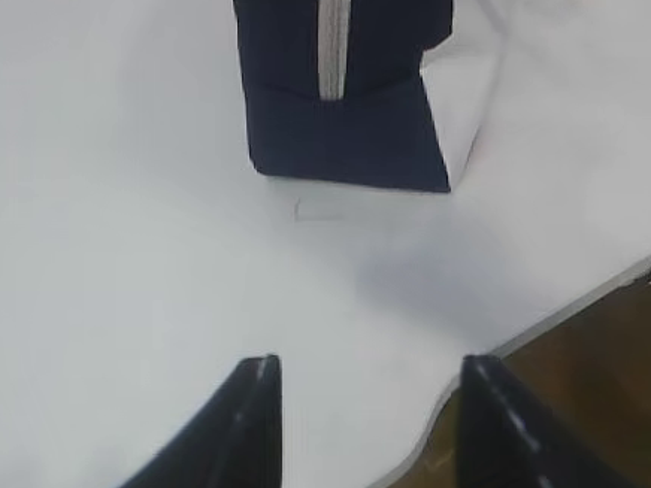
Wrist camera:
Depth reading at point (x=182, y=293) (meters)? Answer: 0.462
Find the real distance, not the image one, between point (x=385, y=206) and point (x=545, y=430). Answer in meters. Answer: 0.387
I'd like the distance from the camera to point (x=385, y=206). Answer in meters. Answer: 0.475
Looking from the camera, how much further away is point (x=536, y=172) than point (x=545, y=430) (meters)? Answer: 0.380
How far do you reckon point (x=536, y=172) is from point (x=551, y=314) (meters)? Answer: 0.106
